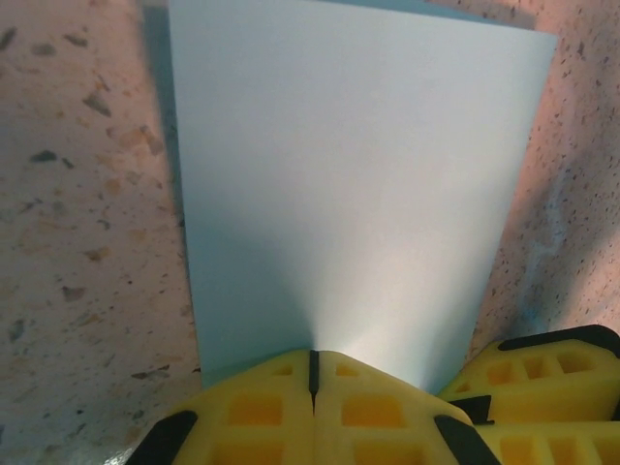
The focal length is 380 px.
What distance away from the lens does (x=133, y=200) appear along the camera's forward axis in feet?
0.199

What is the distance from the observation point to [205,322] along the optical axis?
0.245ft

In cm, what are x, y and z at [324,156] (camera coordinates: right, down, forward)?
(0.3, -1.6, 7.9)

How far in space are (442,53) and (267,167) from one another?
1.96 inches

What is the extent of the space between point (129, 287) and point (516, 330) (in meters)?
0.155

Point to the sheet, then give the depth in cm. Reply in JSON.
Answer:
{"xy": [358, 174], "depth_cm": 8.5}

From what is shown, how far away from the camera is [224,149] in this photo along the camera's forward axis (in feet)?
0.218

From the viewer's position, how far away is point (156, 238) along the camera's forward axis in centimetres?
6.5

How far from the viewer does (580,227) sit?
161 mm

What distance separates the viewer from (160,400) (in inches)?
2.95

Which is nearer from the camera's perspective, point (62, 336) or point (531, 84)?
point (62, 336)

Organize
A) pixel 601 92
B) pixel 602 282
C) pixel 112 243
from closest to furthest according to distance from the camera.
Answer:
pixel 112 243 → pixel 601 92 → pixel 602 282

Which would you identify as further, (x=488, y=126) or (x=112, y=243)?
(x=488, y=126)

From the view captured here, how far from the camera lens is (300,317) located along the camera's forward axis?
89 mm

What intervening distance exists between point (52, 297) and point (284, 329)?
4.7 centimetres

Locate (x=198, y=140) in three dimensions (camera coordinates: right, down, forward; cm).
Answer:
(-1.9, -1.5, 6.3)

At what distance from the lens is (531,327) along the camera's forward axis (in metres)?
0.166

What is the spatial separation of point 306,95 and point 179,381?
0.062m
